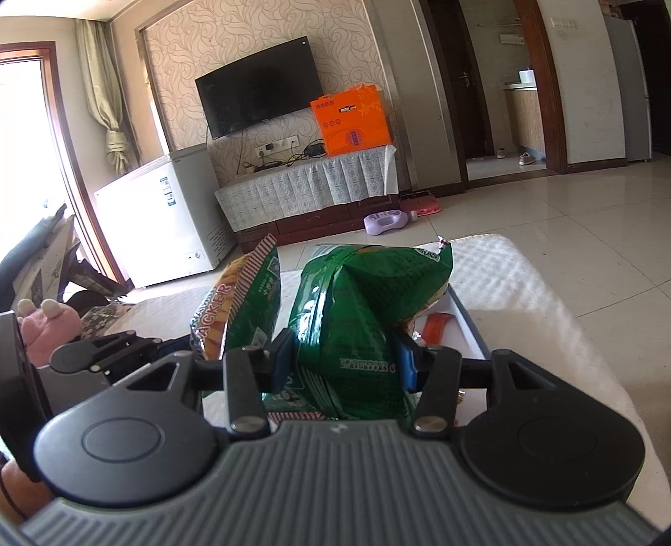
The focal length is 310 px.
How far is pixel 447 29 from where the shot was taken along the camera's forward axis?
2.628m

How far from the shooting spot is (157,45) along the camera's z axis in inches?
72.27

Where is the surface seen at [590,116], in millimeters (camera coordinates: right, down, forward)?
(2106, -1201, 1798)

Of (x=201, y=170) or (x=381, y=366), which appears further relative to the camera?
(x=201, y=170)

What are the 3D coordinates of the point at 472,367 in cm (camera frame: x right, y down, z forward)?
(3.9, 3.3, 8.3)

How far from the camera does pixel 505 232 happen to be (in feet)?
4.907

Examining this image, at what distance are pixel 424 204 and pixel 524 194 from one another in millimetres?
746

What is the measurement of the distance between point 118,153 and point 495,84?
3895 mm

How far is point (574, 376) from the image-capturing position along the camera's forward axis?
227mm

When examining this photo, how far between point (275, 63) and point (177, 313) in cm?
197.6

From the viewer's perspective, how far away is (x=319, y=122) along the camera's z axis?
173.6 centimetres

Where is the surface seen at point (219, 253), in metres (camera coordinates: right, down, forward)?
(-0.885, -0.032, 2.111)

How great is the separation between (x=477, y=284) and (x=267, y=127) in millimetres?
2164

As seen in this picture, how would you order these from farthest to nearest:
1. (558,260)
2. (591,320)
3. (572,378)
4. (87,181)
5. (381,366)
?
(87,181) > (558,260) > (591,320) > (572,378) > (381,366)

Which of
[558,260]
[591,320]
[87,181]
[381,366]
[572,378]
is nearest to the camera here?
[381,366]

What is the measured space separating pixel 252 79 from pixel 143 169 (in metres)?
1.005

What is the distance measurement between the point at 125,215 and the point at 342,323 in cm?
240.7

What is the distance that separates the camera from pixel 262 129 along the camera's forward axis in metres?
2.172

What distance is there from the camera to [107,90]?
180.1 cm

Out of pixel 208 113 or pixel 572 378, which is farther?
pixel 208 113

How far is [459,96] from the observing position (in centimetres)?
301.3

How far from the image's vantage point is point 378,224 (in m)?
1.849

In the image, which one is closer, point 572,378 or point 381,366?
point 381,366
